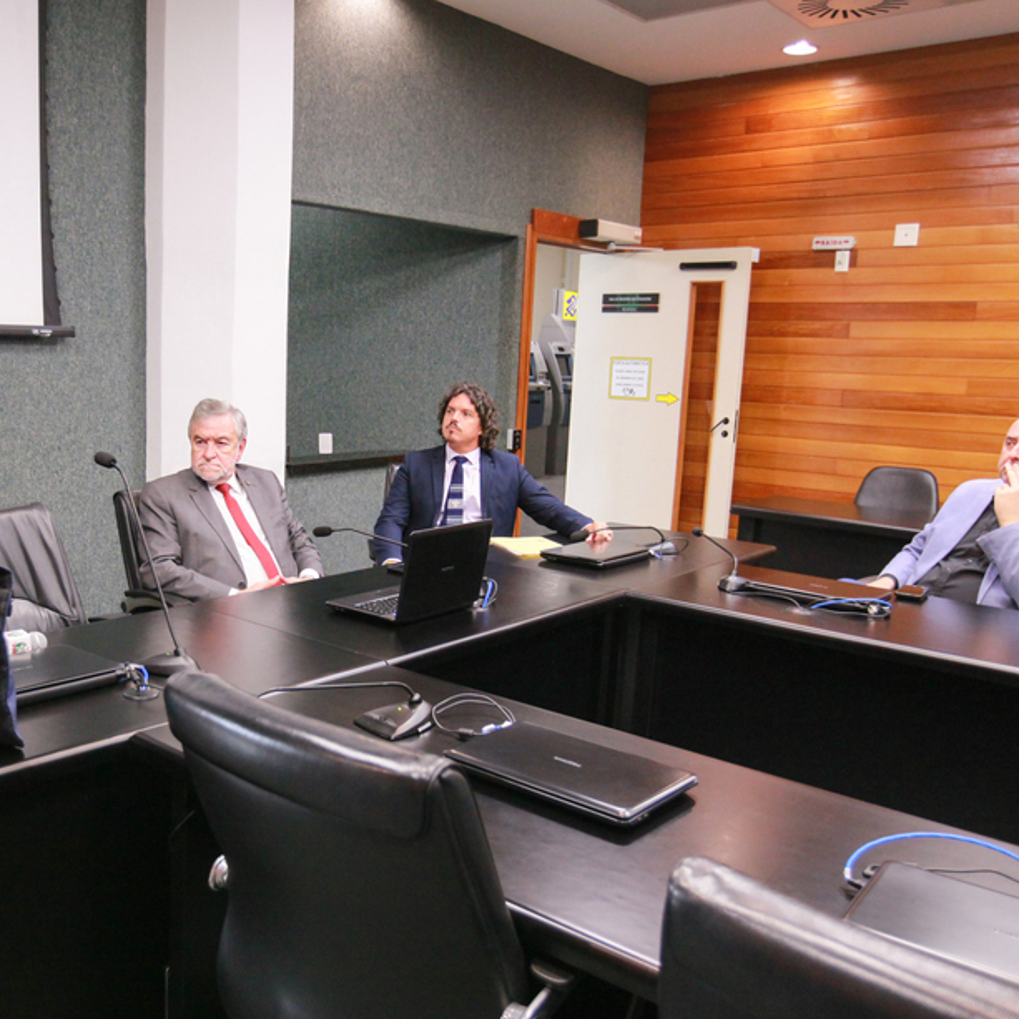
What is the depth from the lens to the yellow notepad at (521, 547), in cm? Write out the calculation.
Edge pixels: (490, 543), (561, 544)
Real size parallel to the image plane ≈ 21.8 cm
Apparent size = √((561 - 490)² + (544 - 543)²) = 71 px
Focal length ≈ 1060 px
Depth = focal length × real size / apparent size = 1060 × 21.8 / 71 = 325.5 cm
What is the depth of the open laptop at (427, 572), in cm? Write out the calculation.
Edge pixels: (327, 601), (485, 562)
Real size parallel to the image plane ≈ 35.5 cm
Apparent size = √((485 - 327)² + (601 - 562)²) = 163 px
Depth = focal length × real size / apparent size = 1060 × 35.5 / 163 = 230.9 cm
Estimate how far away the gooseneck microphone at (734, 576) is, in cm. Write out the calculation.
Edge pixels: (699, 526), (732, 592)
Real size parallel to the image plane ≈ 18.8 cm
Apparent size = √((732 - 699)² + (592 - 526)²) = 74 px
Depth = focal length × real size / apparent size = 1060 × 18.8 / 74 = 269.3 cm
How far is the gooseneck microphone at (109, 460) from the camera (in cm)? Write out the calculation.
Edge pixels: (94, 452), (176, 674)
Real size parallel to the image plane ≈ 41.3 cm
Apparent size = √((176 - 94)² + (674 - 452)²) = 237 px
Depth = focal length × real size / apparent size = 1060 × 41.3 / 237 = 184.7 cm
